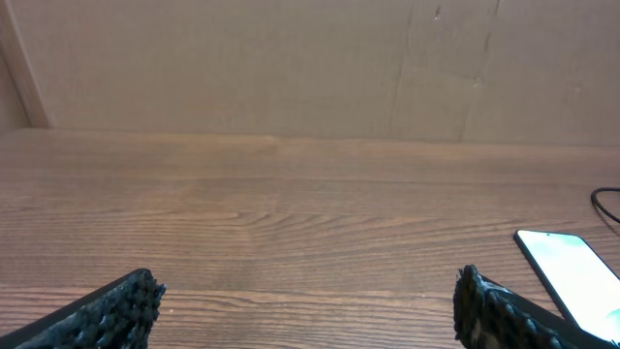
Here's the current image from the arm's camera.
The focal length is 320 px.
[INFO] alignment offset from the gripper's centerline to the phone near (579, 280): right by 271mm / down by 161mm
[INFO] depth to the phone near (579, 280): 314mm
